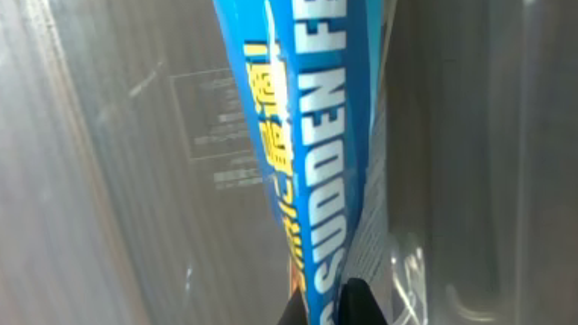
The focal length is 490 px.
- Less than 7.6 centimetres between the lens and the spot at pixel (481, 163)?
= No.
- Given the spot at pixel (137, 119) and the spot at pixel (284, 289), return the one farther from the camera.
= spot at pixel (284, 289)
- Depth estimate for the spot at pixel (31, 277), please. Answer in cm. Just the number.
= 18.6
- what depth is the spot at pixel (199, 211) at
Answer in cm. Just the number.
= 17.9
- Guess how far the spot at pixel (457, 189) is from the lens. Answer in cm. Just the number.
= 18.0
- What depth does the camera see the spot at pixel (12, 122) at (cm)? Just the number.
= 16.3
